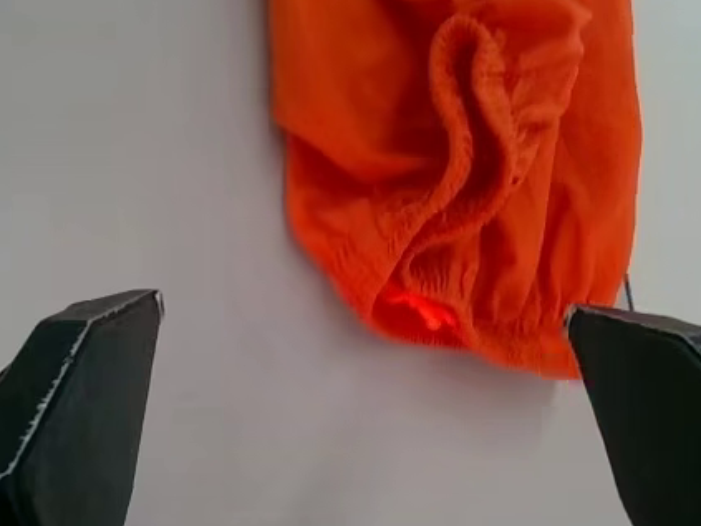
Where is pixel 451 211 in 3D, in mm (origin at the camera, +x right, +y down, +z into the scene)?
(35, -18, 232)

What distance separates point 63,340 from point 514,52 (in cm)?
21.5

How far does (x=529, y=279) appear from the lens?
249 millimetres

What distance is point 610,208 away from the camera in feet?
0.91

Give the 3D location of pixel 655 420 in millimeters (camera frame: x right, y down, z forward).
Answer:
(36, 19, 79)

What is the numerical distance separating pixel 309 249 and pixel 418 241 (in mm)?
39

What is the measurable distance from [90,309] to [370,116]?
0.578ft

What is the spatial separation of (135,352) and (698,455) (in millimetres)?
69

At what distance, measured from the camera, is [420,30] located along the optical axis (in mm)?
255

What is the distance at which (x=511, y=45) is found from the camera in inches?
9.58

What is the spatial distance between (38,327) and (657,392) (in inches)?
2.85

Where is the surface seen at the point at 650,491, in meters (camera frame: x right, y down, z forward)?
(0.036, 0.028, 0.080)

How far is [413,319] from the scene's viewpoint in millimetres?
236

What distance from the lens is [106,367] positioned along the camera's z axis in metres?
0.07

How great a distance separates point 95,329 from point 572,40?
8.85 inches

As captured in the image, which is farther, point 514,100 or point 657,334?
point 514,100

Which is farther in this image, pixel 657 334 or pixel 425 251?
pixel 425 251

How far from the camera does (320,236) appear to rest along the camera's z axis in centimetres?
23.4

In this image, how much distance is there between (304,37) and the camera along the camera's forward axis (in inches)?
9.63

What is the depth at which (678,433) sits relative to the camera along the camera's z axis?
0.244 feet
